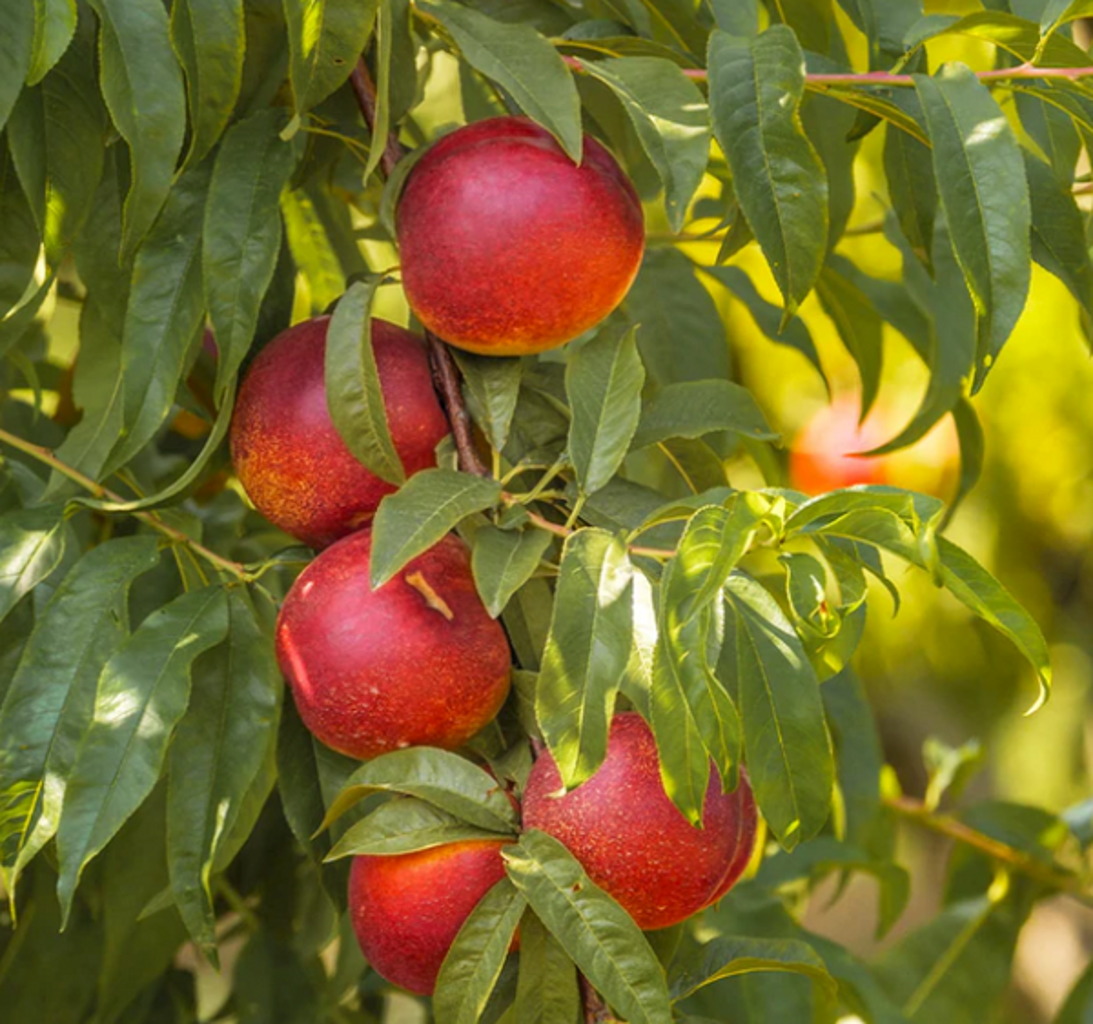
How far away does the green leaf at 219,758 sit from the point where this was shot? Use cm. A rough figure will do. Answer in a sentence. From where the picture was taken, the green leaf at 219,758 is about 63 centimetres away.
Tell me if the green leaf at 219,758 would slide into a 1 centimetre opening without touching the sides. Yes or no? No.
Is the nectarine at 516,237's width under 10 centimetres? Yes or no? Yes.
